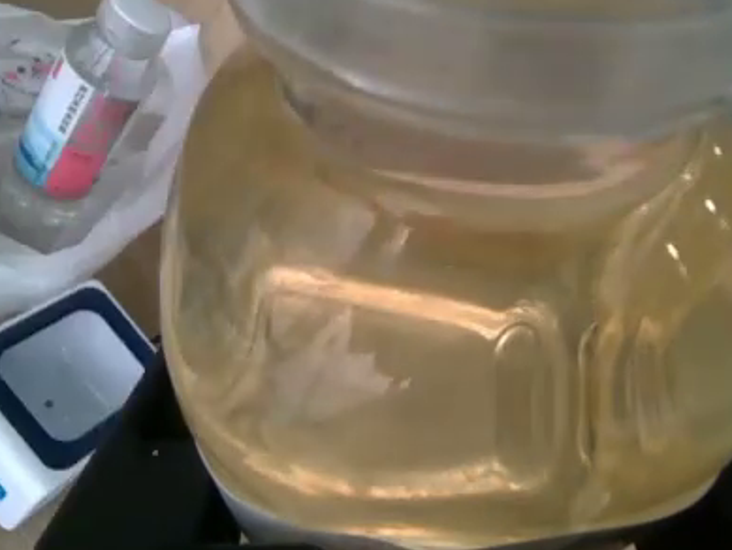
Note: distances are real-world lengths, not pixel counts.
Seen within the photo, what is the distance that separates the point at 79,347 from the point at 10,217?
0.132 m

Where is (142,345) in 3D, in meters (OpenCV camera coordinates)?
(-0.142, 0.045, 0.389)

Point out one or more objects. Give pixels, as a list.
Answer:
- jar (477,338)

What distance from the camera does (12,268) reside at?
0.352 meters

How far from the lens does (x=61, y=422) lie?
1.116 feet

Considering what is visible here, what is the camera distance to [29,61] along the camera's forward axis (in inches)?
19.15

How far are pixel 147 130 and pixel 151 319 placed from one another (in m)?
0.147

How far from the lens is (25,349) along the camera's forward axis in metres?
0.347

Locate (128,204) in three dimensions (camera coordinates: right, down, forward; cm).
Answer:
(-16.4, -4.9, 42.3)

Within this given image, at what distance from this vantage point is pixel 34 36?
1.493ft

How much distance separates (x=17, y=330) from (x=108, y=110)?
14.5 centimetres

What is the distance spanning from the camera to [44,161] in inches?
15.99

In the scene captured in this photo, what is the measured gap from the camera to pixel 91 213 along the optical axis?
437 millimetres

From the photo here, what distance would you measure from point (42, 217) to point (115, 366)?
0.133 meters

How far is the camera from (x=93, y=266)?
399 mm
